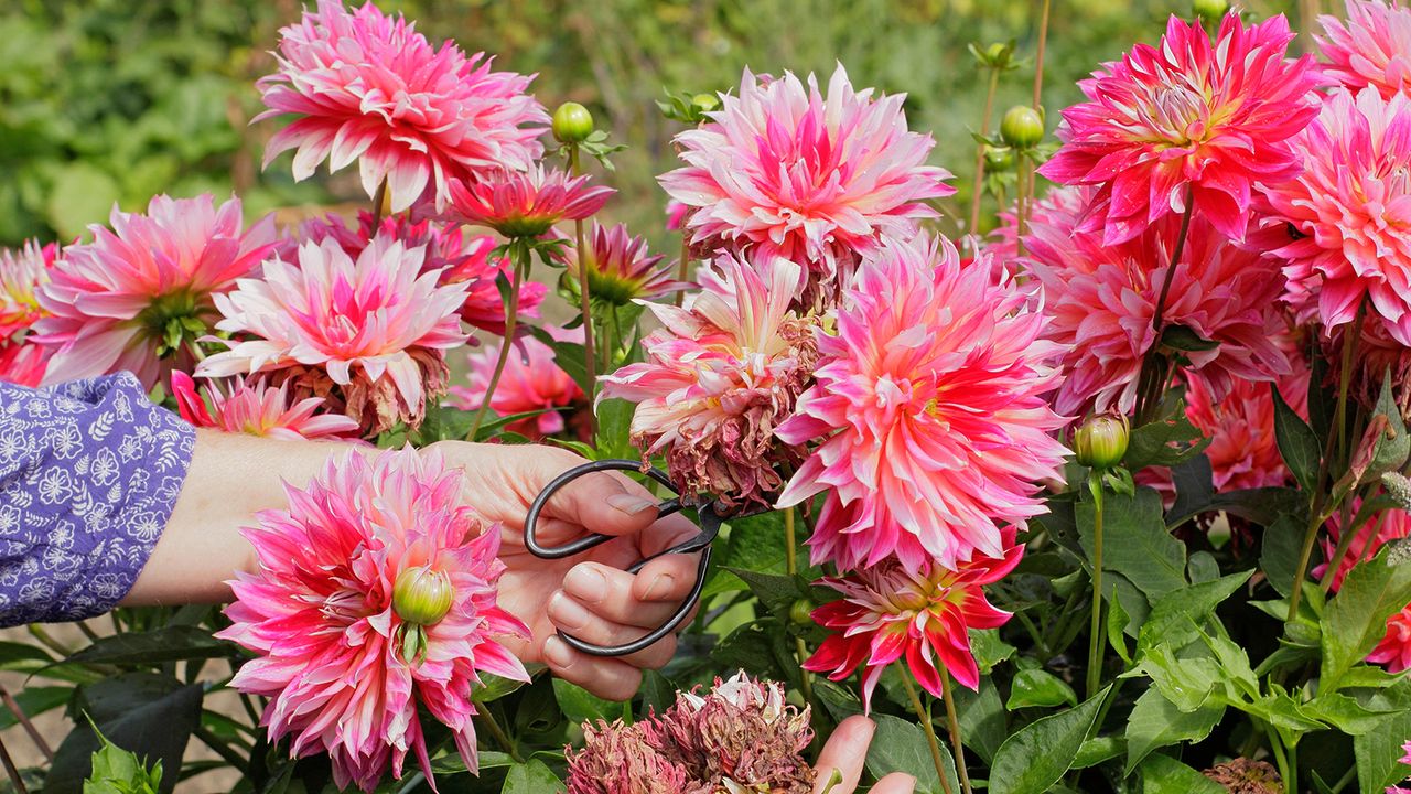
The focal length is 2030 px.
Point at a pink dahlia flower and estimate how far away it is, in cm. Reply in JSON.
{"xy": [364, 609], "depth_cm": 71.5}
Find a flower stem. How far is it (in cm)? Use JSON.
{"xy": [584, 298], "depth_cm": 87.9}
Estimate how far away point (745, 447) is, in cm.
67.5
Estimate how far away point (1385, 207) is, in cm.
71.2
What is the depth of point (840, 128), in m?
0.767
